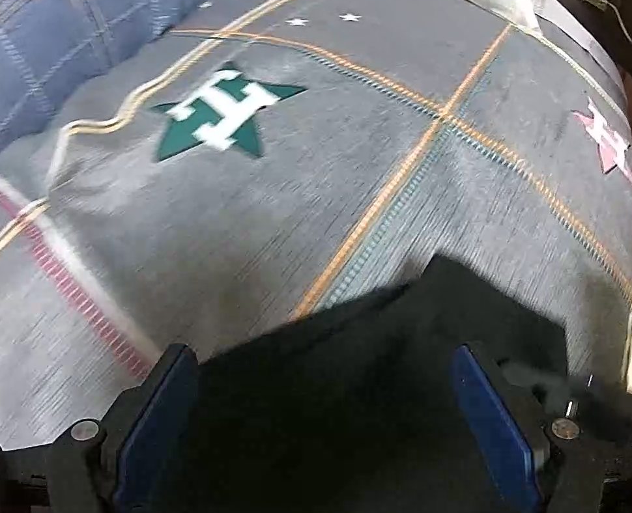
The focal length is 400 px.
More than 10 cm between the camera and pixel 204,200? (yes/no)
Yes.

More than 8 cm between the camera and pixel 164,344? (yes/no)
Yes.

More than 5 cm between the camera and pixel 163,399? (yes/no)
Yes.

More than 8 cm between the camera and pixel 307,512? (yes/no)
Yes.

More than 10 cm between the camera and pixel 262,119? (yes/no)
Yes.

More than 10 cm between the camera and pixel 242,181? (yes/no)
Yes.

